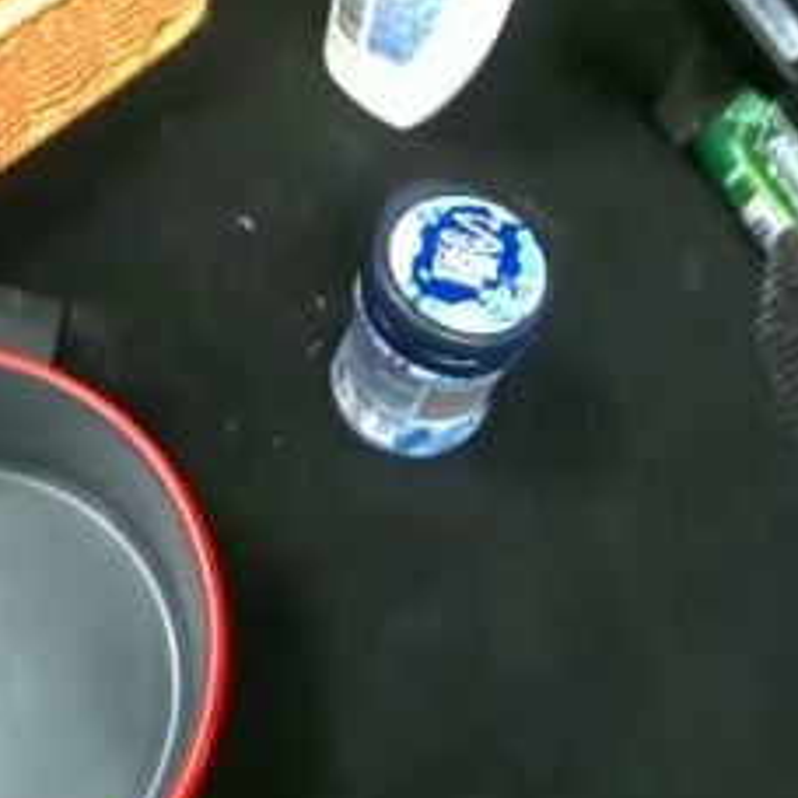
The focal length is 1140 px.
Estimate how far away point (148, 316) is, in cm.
35.7
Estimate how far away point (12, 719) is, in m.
0.302
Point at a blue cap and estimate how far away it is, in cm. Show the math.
Location: (456, 278)
Edges: (373, 253), (545, 310)
Span in pixels = √((545 − 373)² + (310 − 253)²) = 181 px
True span ≈ 4.5 cm
Depth = focal length × true span ÷ span in pixels = 1140 × 4.5 ÷ 181 = 28.3 cm
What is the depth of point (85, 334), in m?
0.353
